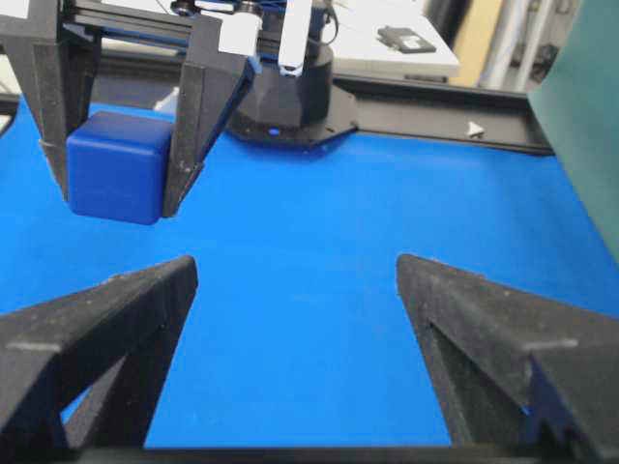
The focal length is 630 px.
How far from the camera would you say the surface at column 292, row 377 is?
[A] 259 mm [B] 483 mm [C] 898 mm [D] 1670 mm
[B]

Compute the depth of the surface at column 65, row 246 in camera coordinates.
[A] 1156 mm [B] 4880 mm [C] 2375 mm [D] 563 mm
[D]

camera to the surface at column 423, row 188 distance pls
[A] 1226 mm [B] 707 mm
[B]

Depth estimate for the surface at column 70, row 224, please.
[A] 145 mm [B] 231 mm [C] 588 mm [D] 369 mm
[C]

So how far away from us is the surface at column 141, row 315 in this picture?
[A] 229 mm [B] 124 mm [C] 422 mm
[B]

